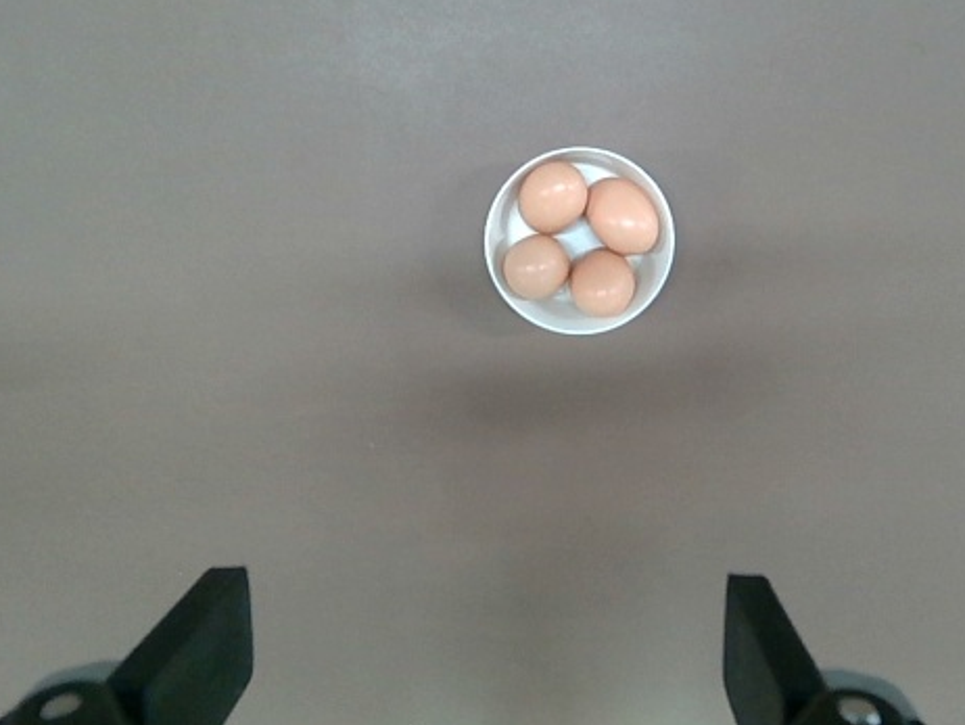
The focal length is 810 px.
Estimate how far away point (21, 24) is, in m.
0.522
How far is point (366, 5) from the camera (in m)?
0.521
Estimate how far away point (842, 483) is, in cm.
59.9
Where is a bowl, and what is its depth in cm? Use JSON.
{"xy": [554, 314], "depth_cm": 52.5}
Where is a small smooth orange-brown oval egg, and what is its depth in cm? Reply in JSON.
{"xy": [623, 220], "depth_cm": 50.6}
